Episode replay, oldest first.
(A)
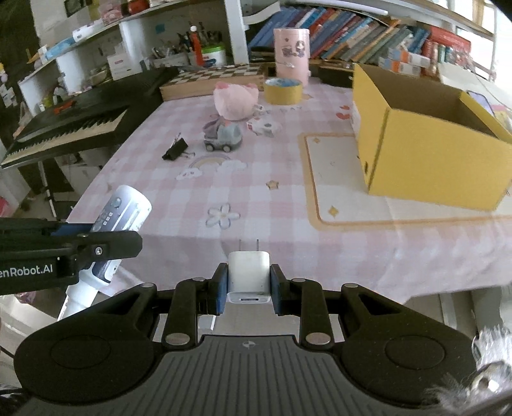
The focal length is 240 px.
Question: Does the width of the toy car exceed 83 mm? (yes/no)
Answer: No.

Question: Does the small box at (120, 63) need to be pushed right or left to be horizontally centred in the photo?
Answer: right

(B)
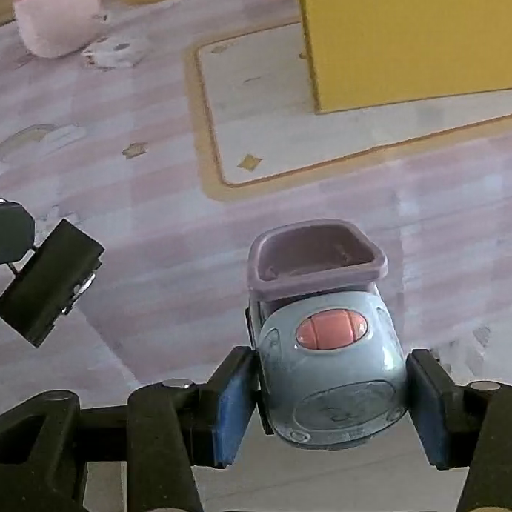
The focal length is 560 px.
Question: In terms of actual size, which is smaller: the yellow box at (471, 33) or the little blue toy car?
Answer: little blue toy car

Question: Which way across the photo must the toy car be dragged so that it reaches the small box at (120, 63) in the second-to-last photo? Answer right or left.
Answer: left

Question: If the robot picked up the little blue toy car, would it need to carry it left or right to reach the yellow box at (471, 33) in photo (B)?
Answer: right

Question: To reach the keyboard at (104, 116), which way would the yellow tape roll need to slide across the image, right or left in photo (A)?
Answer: left

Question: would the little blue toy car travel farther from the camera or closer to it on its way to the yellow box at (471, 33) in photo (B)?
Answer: farther

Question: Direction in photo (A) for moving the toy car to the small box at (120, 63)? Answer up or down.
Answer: up

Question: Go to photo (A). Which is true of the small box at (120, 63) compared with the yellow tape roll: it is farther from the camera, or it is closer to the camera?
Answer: farther

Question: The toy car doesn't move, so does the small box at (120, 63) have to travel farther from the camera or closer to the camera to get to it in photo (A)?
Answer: closer

